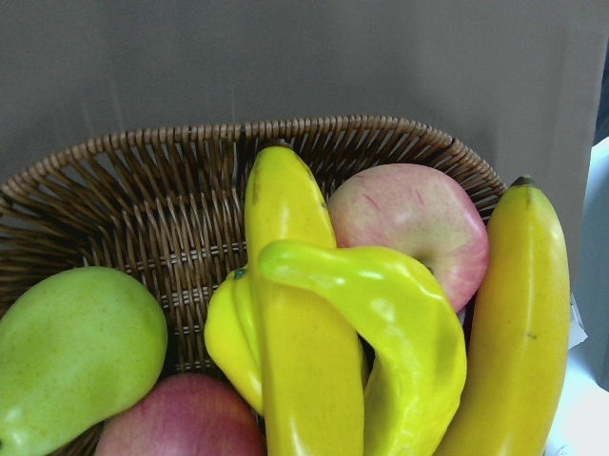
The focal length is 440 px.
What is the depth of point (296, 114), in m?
0.244
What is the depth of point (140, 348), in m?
0.192
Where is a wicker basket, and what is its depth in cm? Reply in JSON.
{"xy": [190, 138], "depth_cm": 19.3}
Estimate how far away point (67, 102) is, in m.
0.216
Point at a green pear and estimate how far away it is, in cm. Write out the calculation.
Pixel: (76, 351)
Endpoints: (83, 268), (83, 431)
Size in the image = 431 - 268 = 163 px
Real size: about 6.8 cm
Depth = focal length * real size / size in the image = 440 * 6.8 / 163 = 18.4 cm
